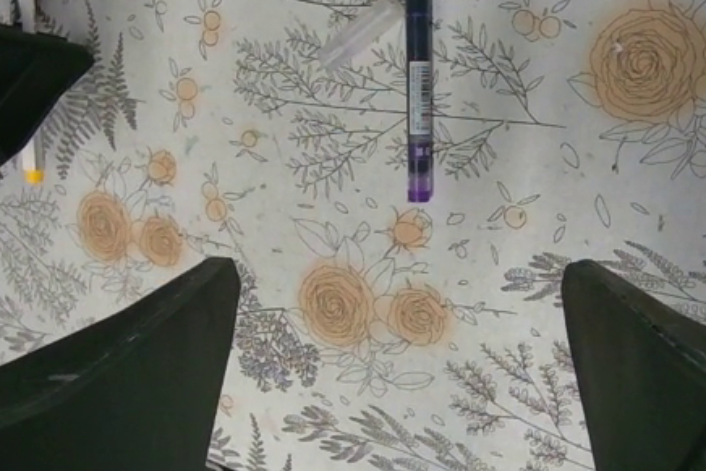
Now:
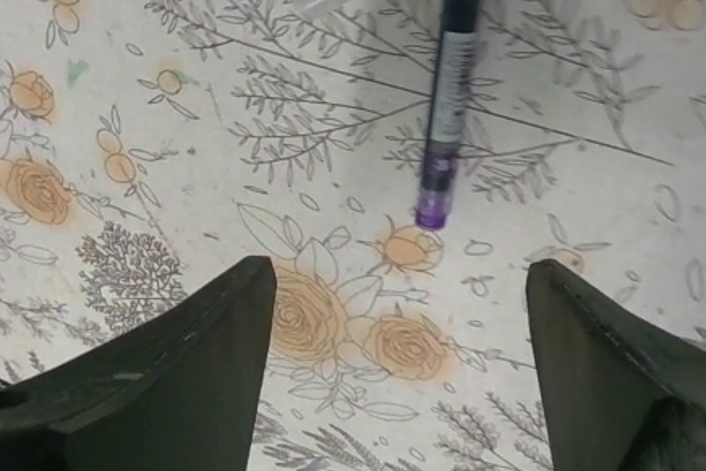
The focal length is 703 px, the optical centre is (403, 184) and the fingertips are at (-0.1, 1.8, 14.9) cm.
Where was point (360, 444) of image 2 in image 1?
[393, 420]
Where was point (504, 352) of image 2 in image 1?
[487, 303]
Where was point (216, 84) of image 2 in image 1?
[278, 134]
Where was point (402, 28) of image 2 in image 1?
[388, 71]
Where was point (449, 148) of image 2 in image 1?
[422, 139]
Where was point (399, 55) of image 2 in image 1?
[388, 90]
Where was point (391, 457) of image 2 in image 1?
[418, 428]
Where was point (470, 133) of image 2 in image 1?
[437, 132]
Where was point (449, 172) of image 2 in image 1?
[425, 158]
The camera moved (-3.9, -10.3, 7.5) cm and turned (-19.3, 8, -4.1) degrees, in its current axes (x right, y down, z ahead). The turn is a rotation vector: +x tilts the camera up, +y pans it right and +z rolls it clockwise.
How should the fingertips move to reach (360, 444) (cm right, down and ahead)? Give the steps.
Same point in image 1: (393, 420)
Lens distortion: small
With the camera's turn undone = (393, 420) rotated by (19.3, -8, 4.1) degrees = (288, 171)
Parallax in y = 171 - 444 = -273 px
Pixels from centre = 171 - 184 = -13 px
Depth = (focal length · move down - pixels from centre · move ahead) / parallax = (703 · (-10.3) - (-13) · 7.5) / (-273) = (-7240.9 - (-97.5)) / (-273) = -7143.4 / (-273) = 26.2 cm
Right of the camera = (x - centre x) · depth / focal length = (360 - 403) · 26.2 / 703 = -1.6 cm
Down from the camera = (y - centre y) · depth / focal length = (444 - 184) · 26.2 / 703 = 9.7 cm
From the fingertips = (right, down, depth) - fingertips = (-1.6, 9.7, 26.2) - (-0.1, 1.8, 14.9) = (-1.5, 7.9, 11.3) cm
Between the fingers? no
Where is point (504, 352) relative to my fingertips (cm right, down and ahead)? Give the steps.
Same point in image 1: (487, 303)
Lens distortion: small
With the camera's turn undone = (487, 303) rotated by (19.3, -8, 4.1) degrees = (387, 66)
Parallax in y = 66 - 352 = -286 px
Pixels from centre = 66 - 184 = -118 px
Depth = (focal length · move down - pixels from centre · move ahead) / parallax = (703 · (-10.3) - (-118) · 7.5) / (-286) = (-7240.9 - (-885)) / (-286) = -6355.9 / (-286) = 22.2 cm
Right of the camera = (x - centre x) · depth / focal length = (504 - 403) · 22.2 / 703 = 3.2 cm
Down from the camera = (y - centre y) · depth / focal length = (352 - 184) · 22.2 / 703 = 5.3 cm
From the fingertips = (right, down, depth) - fingertips = (3.2, 5.3, 22.2) - (-0.1, 1.8, 14.9) = (3.3, 3.5, 7.3) cm
Between the fingers? no
